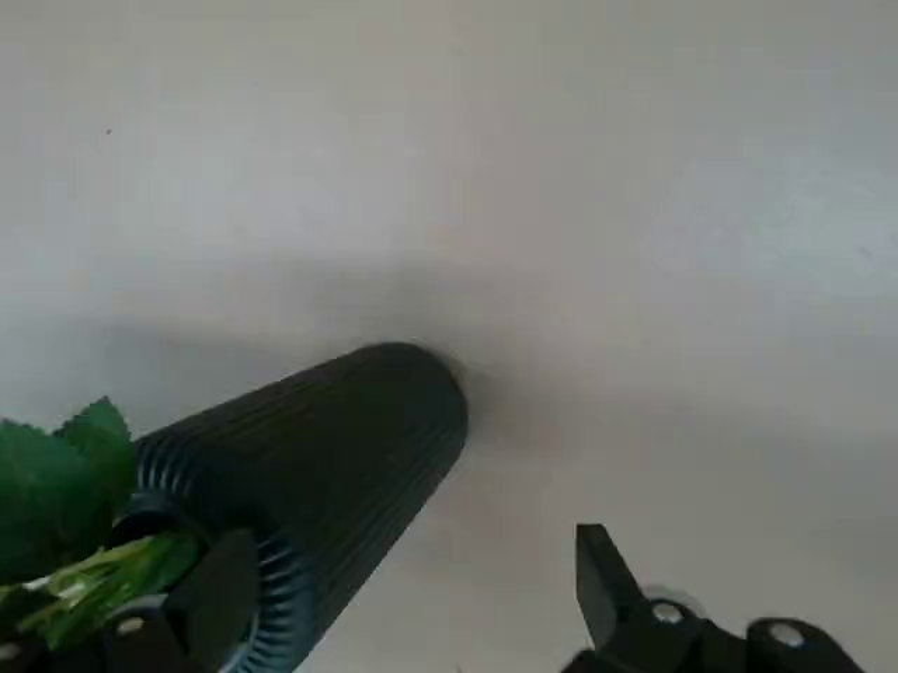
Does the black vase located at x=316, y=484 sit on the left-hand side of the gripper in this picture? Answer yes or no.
Yes
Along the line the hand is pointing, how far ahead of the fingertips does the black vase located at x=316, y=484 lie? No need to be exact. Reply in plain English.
In the gripper's forward direction, the gap from the tips to the black vase located at x=316, y=484 measures 3 centimetres.
